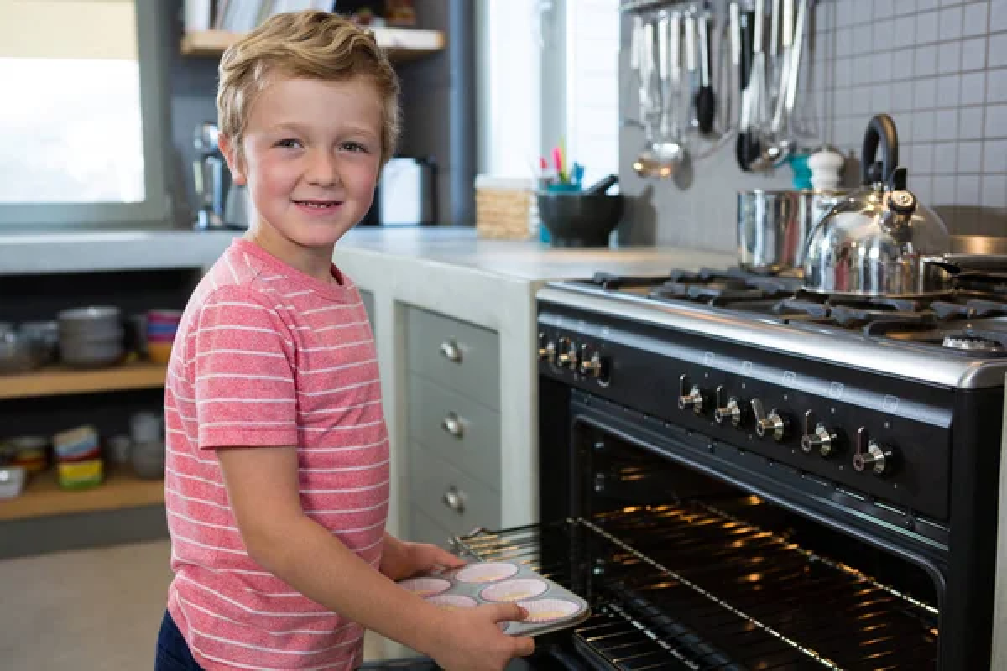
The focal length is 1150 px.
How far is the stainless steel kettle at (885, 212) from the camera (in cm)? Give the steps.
Opposite edges: (877, 114), (877, 297)
Real size ≈ 21.3 cm
Size in the image = 297 − 114 = 183 px
Depth = focal length × real size ÷ size in the image = 1150 × 21.3 ÷ 183 = 133.9 cm
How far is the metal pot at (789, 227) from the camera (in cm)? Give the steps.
Opposite edges: (736, 195), (847, 195)
Real size ≈ 16.7 cm
Size in the image = 847 − 736 = 111 px
Depth = focal length × real size ÷ size in the image = 1150 × 16.7 ÷ 111 = 173.0 cm
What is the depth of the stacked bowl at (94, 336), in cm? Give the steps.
Opposite edges: (59, 336), (124, 336)
Real size ≈ 17.1 cm
Size in the image = 124 − 59 = 65 px
Depth = focal length × real size ÷ size in the image = 1150 × 17.1 ÷ 65 = 302.5 cm
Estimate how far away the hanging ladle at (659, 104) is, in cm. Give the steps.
Opposite edges: (660, 9), (659, 179)
Real size ≈ 35.5 cm
Size in the image = √((660 − 659)² + (179 − 9)²) = 170 px
Depth = focal length × real size ÷ size in the image = 1150 × 35.5 ÷ 170 = 240.1 cm
